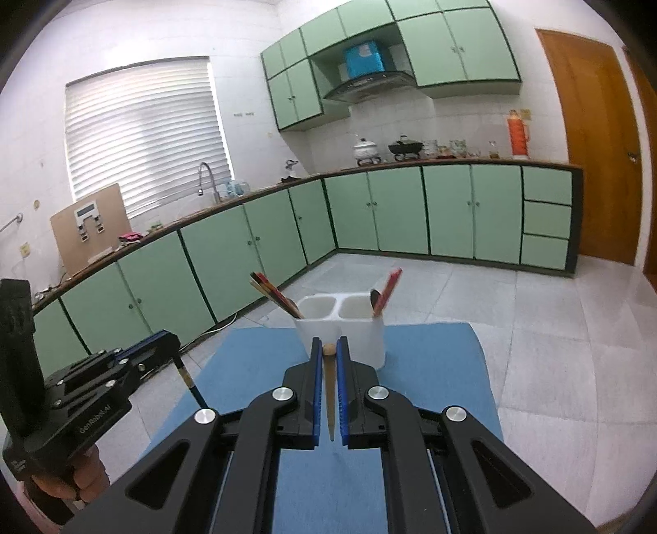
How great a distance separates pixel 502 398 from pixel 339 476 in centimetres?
82.6

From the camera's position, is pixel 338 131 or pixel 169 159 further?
pixel 338 131

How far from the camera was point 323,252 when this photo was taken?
91.50 inches

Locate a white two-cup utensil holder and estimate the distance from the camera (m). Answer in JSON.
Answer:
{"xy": [357, 324], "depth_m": 0.371}

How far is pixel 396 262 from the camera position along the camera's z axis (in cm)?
200.2

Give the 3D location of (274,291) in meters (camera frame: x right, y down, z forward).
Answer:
(-0.081, 0.017, 0.376)

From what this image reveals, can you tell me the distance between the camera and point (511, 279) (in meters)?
1.386

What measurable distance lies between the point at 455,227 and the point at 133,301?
215.4 cm

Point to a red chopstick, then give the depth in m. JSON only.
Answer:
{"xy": [388, 287], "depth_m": 0.311}

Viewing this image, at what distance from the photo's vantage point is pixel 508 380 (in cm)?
77.7

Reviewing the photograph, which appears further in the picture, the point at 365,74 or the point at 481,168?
the point at 365,74

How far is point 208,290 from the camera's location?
1.502 meters

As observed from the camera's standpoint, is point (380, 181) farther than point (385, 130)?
No

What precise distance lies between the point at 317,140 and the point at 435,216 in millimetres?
1725

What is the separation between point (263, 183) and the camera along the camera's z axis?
230.6 cm

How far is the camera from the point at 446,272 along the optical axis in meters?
1.680

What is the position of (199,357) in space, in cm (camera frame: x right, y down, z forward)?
(-79.0, 48.0, 134.9)

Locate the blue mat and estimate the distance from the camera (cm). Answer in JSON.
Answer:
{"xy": [431, 362], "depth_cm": 40.2}

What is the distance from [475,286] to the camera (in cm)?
142.7

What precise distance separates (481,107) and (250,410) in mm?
2377

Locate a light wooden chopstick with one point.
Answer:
(329,394)
